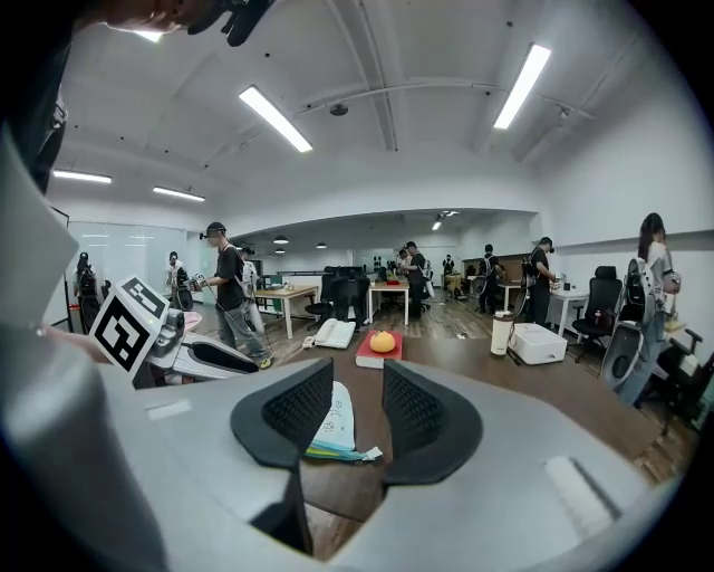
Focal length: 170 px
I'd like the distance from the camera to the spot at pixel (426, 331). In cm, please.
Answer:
280.4cm
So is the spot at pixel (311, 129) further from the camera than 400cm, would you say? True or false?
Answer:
False
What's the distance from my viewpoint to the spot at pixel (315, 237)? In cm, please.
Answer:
545.2cm
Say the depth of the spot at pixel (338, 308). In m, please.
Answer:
2.169m
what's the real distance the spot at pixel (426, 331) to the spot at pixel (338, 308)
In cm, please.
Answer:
170.7cm
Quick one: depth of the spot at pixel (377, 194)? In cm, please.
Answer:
300.4cm
